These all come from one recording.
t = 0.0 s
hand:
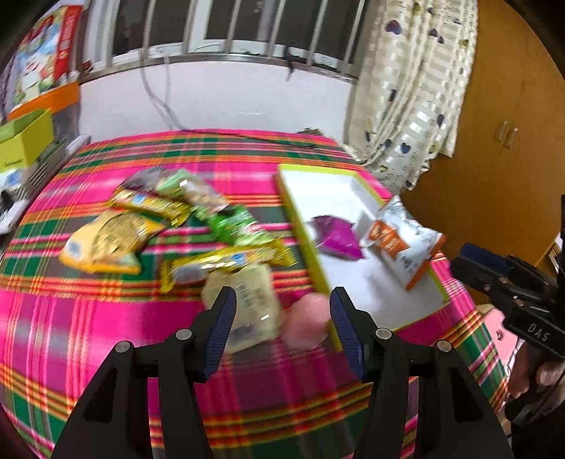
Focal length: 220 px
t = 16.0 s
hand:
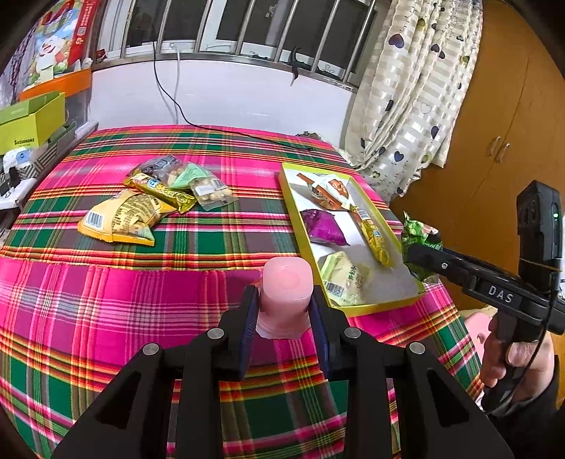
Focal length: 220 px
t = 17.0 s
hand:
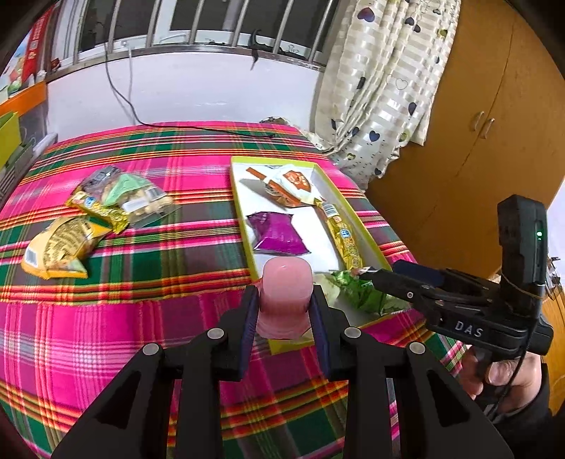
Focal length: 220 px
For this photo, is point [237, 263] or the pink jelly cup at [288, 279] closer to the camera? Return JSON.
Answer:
{"result": "pink jelly cup at [288, 279]"}
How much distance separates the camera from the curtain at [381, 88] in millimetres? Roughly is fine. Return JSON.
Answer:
{"result_mm": 593}
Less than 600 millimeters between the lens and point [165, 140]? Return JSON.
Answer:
{"result": true}
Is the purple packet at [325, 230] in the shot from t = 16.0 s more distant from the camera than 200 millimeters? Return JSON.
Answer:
{"result": true}
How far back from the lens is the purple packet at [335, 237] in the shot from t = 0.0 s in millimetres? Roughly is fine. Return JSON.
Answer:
{"result_mm": 231}
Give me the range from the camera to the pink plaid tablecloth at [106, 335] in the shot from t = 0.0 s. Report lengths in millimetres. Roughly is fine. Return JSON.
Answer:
{"result_mm": 133}
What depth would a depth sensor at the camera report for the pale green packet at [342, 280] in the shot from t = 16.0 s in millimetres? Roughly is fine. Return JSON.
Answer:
{"result_mm": 229}
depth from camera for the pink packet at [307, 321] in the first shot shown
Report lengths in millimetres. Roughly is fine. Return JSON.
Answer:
{"result_mm": 156}
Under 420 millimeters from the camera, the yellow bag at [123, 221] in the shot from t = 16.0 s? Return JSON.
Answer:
{"result": true}
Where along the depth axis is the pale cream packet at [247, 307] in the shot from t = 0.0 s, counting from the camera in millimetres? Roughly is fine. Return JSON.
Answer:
{"result_mm": 170}
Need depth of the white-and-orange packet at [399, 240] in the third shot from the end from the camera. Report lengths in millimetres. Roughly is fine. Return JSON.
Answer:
{"result_mm": 227}
